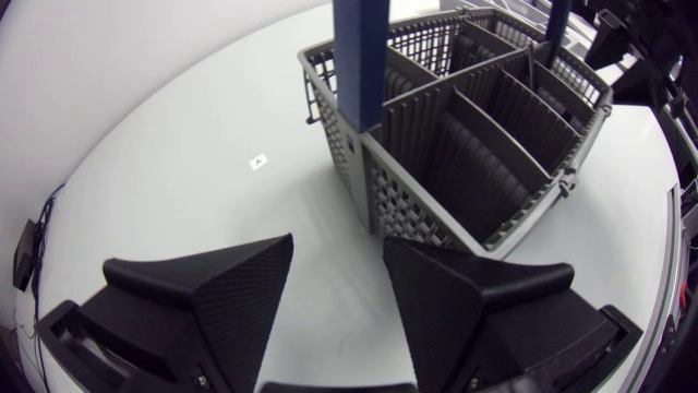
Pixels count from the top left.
- Distance from camera: which is greater, point <161, 83> or point <456, 16>?
- point <161, 83>
- Point <394, 145> or point <344, 269>: which one is farther away from the camera?
- point <344, 269>
- Camera-to-point <500, 64> range in mm?
- 150 millimetres
- Camera-to-point <256, 61> range in mm?
- 379 millimetres
- How far is point <393, 61> from me, looking through this camera in mm?
- 164 millimetres
